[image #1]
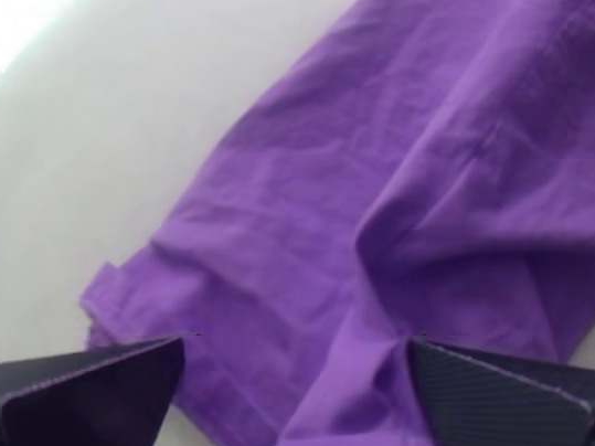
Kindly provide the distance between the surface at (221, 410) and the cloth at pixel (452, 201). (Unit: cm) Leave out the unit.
10.1
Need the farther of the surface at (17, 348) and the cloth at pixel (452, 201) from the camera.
surface at (17, 348)
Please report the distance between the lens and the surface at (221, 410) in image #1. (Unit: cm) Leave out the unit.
11.2
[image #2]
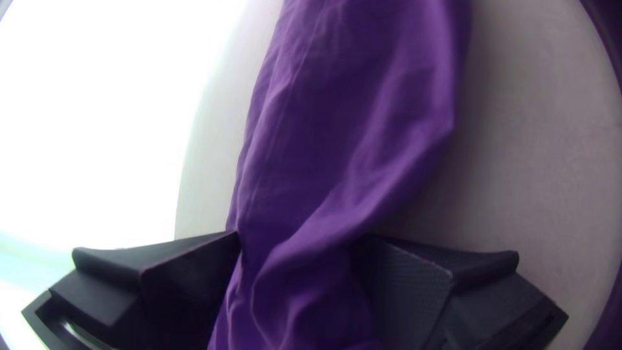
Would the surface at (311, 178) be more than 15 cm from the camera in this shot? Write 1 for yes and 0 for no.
0
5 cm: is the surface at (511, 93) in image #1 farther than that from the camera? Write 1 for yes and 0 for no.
1
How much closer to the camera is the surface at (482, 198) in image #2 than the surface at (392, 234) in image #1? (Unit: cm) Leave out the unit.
6.6
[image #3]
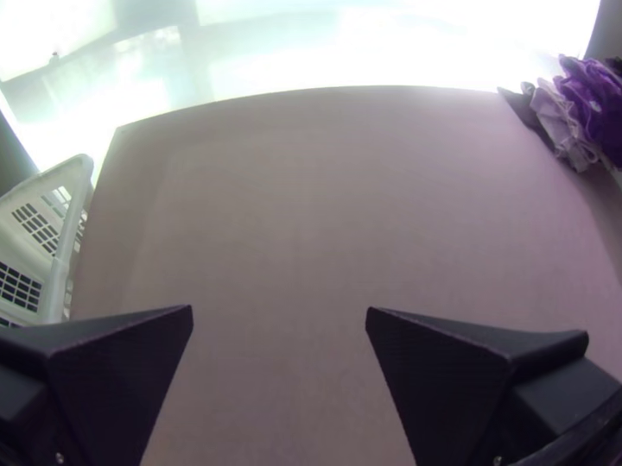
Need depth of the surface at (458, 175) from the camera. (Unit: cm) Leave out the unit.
41.2
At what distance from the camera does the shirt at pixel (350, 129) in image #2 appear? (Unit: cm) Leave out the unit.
8.6
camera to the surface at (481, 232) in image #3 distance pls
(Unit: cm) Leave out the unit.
35.5
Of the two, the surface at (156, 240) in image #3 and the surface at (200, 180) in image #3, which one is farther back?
surface at (200, 180) in image #3
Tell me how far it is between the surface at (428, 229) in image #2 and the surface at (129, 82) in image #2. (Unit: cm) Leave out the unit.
58.6
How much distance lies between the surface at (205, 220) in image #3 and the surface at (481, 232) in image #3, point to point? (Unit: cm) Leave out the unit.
36.0
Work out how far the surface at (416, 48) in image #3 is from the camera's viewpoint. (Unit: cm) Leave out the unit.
60.0
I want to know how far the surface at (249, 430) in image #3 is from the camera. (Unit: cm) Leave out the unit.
22.4
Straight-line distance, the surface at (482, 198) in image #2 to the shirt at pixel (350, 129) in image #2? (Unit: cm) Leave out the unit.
5.7
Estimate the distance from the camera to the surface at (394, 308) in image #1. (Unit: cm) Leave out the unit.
12.1
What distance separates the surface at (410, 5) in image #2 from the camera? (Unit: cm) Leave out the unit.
7.0
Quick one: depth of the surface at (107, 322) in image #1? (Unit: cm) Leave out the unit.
11.8
